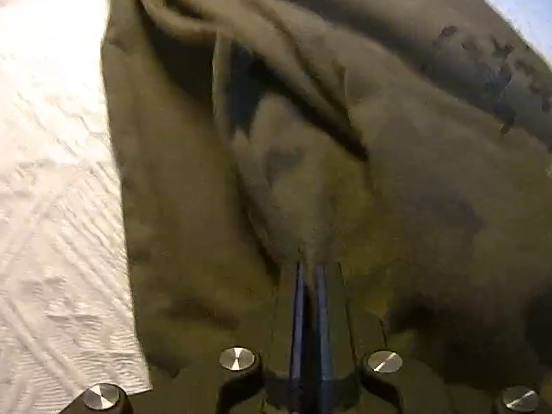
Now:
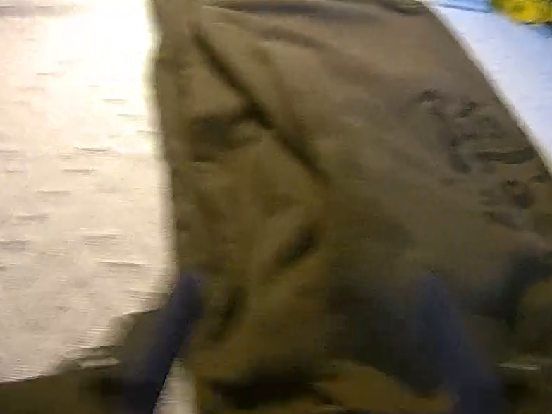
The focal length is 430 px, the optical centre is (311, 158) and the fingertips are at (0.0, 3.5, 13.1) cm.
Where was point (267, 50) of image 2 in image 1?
[260, 2]
